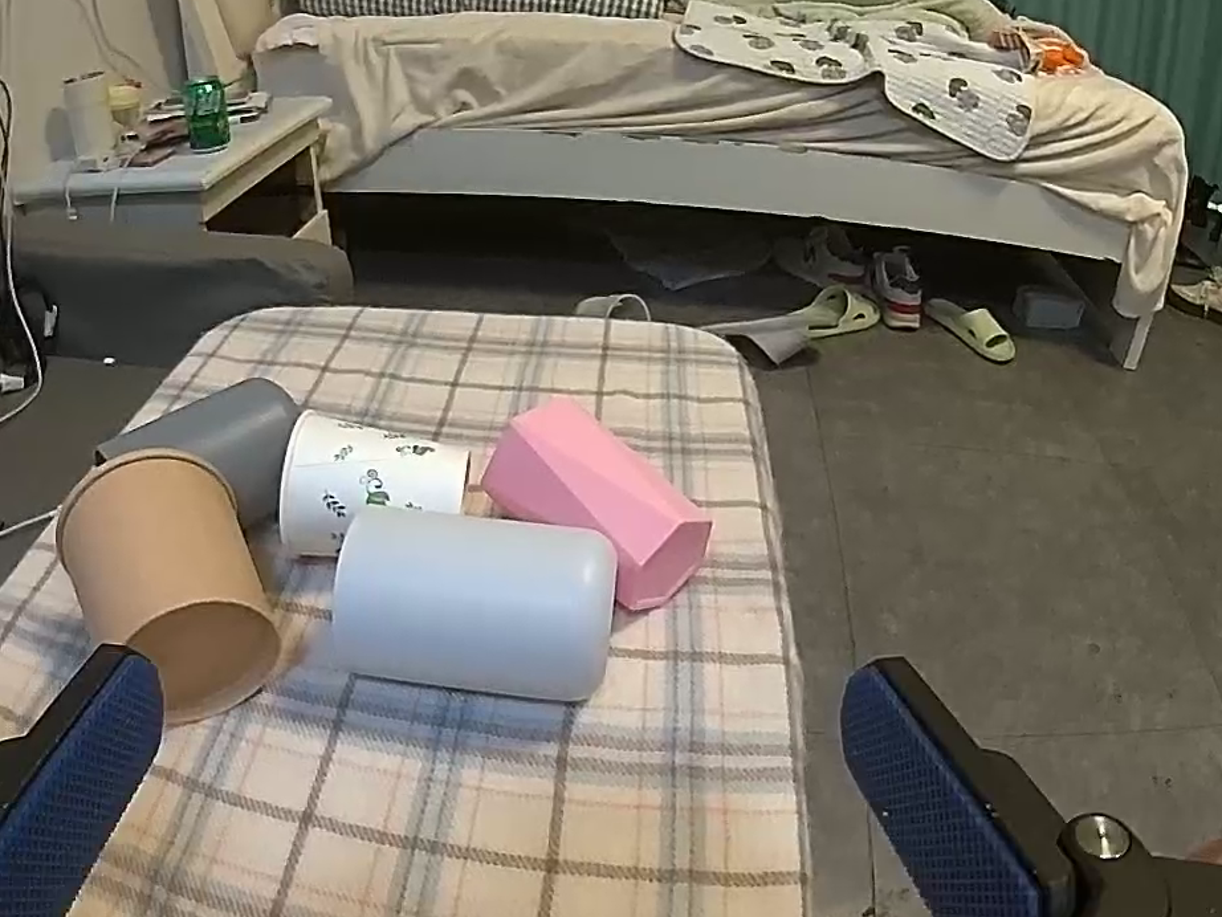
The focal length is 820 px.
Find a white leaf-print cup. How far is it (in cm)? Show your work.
Position in the image: (375, 485)
Endpoints: (280, 479), (461, 510)
Size in pixels = √((461 − 280)² + (510 − 479)²) = 184 px
Actual size ≈ 8.2 cm
Distance from the camera = focal length × actual size ÷ size in pixels = 820 × 8.2 ÷ 184 = 36.5 cm
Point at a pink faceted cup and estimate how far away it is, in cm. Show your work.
Position in the image: (594, 505)
Endpoints: (503, 430), (689, 578)
Size in pixels = √((689 − 503)² + (578 − 430)²) = 238 px
Actual size ≈ 10.8 cm
Distance from the camera = focal length × actual size ÷ size in pixels = 820 × 10.8 ÷ 238 = 37.2 cm
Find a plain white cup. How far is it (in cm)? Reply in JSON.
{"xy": [475, 611], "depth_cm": 29.0}
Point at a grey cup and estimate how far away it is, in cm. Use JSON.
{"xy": [216, 439], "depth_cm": 37.9}
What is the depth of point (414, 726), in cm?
31.2
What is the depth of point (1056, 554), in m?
1.04
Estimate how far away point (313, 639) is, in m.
0.35
